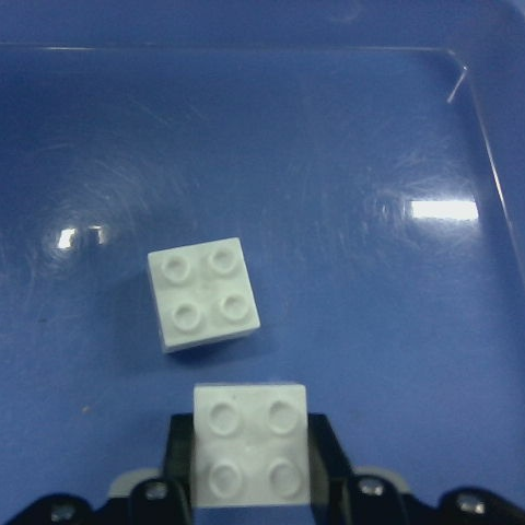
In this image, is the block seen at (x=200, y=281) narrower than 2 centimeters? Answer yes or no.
no
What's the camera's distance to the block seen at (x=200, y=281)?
approximately 16.9 centimeters
